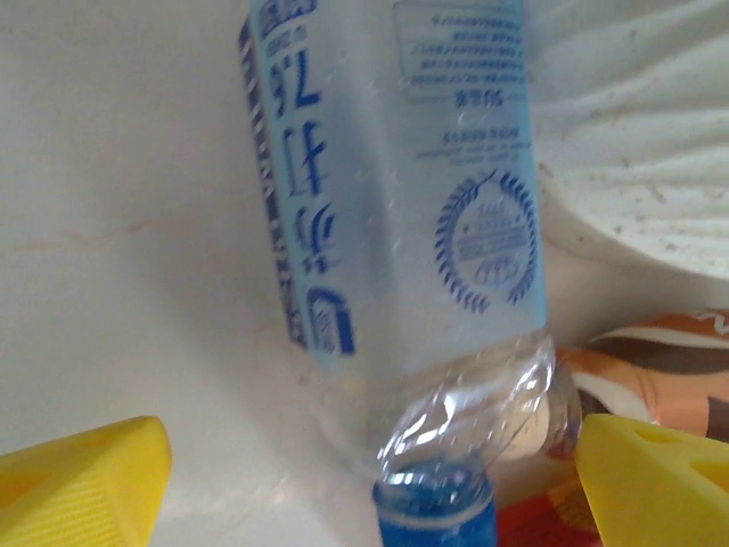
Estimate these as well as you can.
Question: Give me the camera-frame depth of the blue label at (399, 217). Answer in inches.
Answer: The camera is 3.2 in from the blue label at (399, 217).

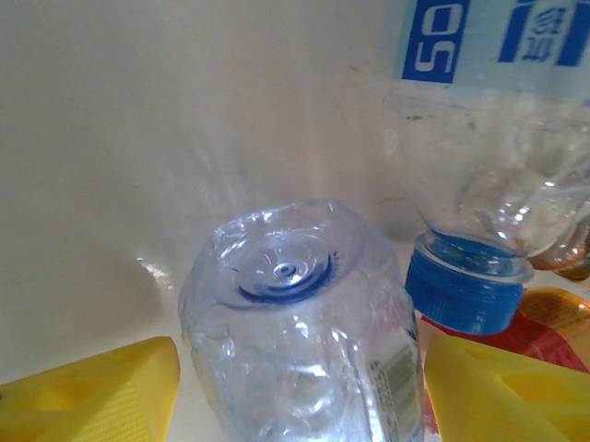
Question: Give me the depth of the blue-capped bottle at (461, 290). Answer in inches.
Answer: The camera is 3.9 in from the blue-capped bottle at (461, 290).

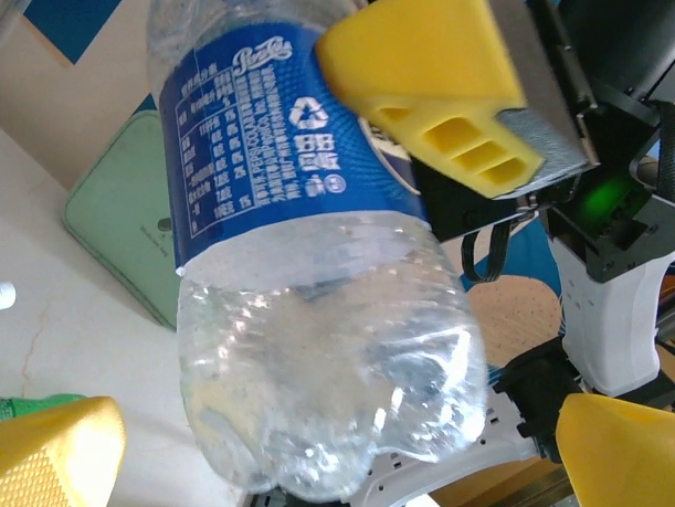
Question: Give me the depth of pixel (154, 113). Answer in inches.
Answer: The camera is 20.9 in from pixel (154, 113).

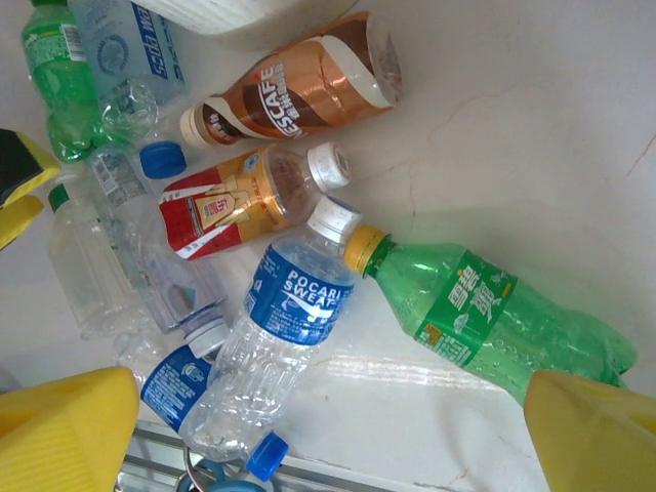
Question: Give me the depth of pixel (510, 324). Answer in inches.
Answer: The camera is 8.0 in from pixel (510, 324).

